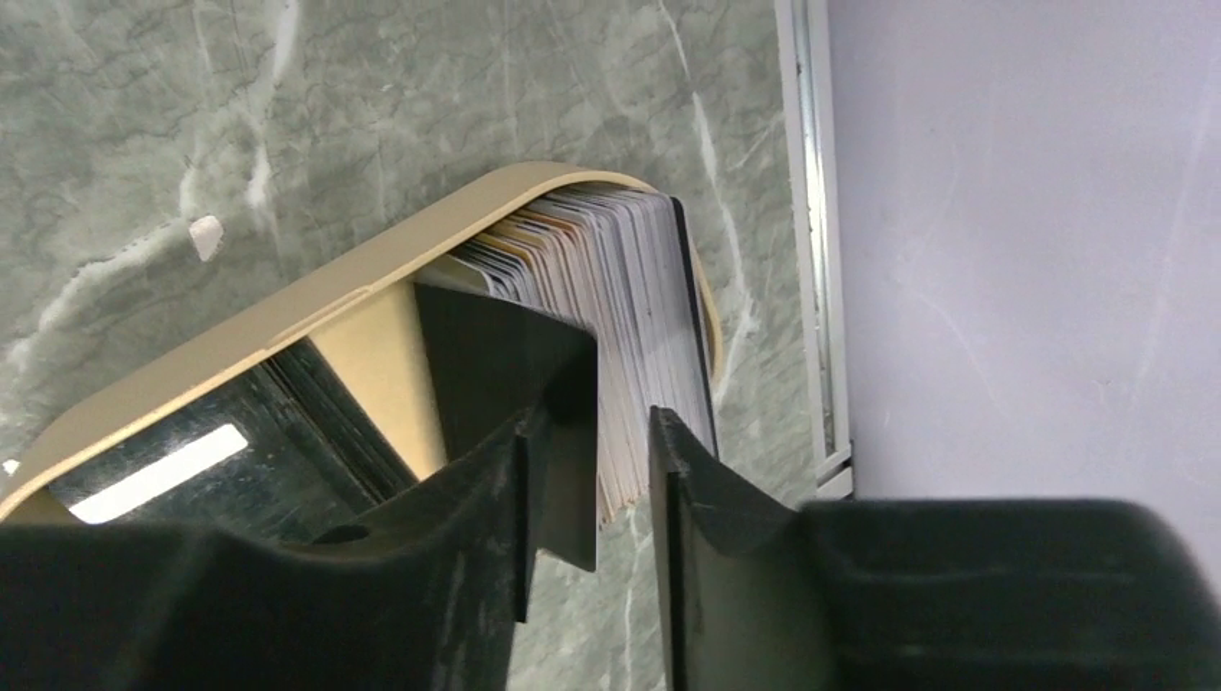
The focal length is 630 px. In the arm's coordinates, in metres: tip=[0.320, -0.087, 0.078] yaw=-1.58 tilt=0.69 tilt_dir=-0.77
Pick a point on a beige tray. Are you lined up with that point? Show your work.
Beige tray: at (357, 288)
Spot straight below the gripper: (496, 326)
Error right in the picture ≈ -0.044 m
Error up in the picture ≈ 0.030 m
Picture right, in the arm's axes = (cos(yaw), sin(yaw)) = (cos(-1.58), sin(-1.58)) = (-0.009, -1.000)
Picture up, in the arm's axes = (-sin(yaw), cos(yaw)) = (1.000, -0.009)
Move = error right · picture right + error up · picture up = -0.044 · (-0.009, -1.000) + 0.030 · (1.000, -0.009) = (0.030, 0.044) m
Target = tip + move = (0.320, -0.087) + (0.030, 0.044) = (0.350, -0.043) m
Distance to move = √(0.030² + 0.044²) = 0.053 m
Lined up (within 0.02 m)? 0.053 ≥ 0.02, so no
